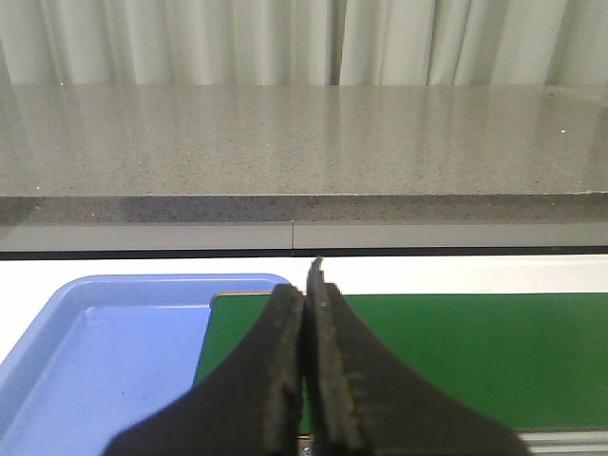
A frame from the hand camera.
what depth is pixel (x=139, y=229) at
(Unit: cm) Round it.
61 cm
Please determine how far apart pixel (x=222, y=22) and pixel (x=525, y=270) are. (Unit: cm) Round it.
85 cm
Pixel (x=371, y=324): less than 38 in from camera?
Yes
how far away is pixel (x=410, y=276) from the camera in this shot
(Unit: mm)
596 mm
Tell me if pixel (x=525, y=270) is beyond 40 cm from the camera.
Yes
